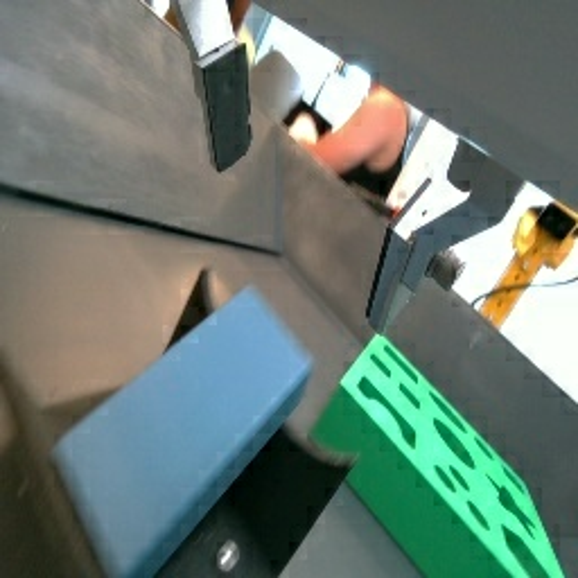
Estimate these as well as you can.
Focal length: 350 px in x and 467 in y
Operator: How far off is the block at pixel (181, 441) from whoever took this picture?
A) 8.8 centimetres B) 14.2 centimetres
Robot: B) 14.2 centimetres
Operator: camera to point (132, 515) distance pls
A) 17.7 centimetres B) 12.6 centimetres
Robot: B) 12.6 centimetres
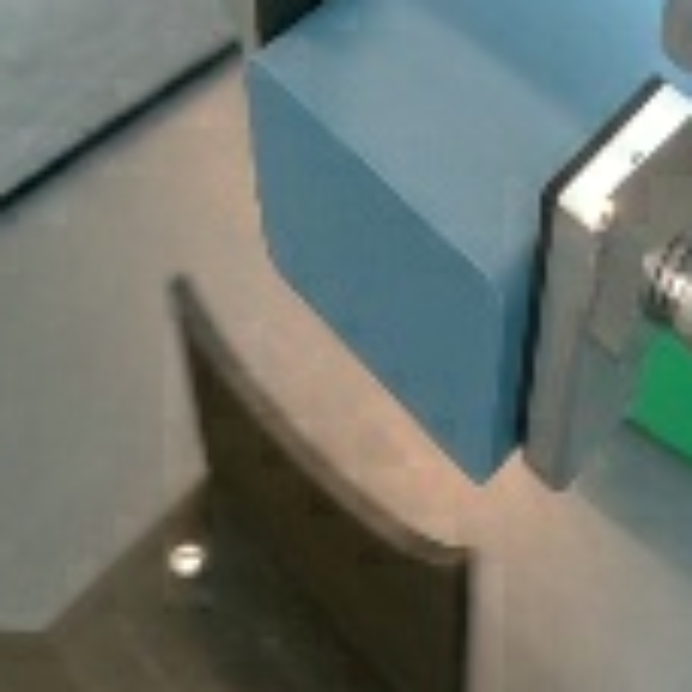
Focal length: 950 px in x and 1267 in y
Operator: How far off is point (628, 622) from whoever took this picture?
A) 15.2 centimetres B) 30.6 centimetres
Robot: B) 30.6 centimetres
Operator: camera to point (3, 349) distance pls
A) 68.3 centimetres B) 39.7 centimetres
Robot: B) 39.7 centimetres
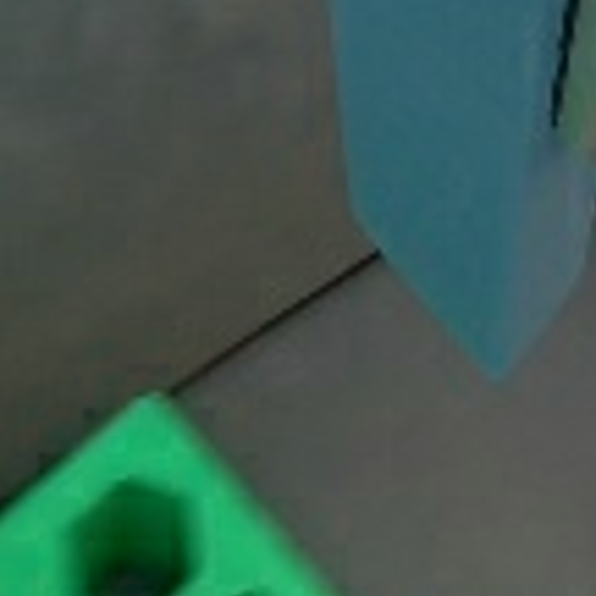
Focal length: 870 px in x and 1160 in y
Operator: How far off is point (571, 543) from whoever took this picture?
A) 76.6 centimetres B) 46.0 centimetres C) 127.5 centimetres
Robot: B) 46.0 centimetres
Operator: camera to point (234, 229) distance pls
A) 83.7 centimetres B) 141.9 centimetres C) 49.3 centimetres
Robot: C) 49.3 centimetres
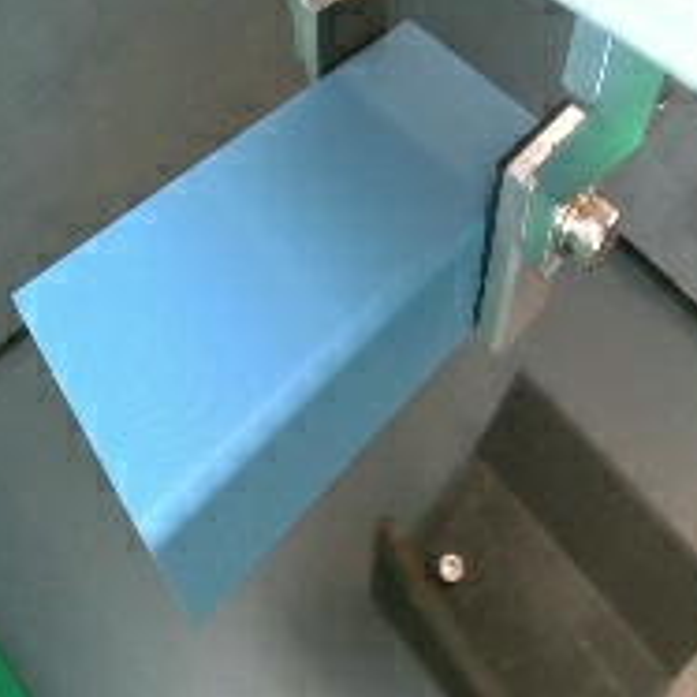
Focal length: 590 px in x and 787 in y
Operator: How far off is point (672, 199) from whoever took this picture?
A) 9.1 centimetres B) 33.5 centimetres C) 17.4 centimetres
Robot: B) 33.5 centimetres
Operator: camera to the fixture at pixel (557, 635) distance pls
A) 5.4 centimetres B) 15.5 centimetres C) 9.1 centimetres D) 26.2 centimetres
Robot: D) 26.2 centimetres
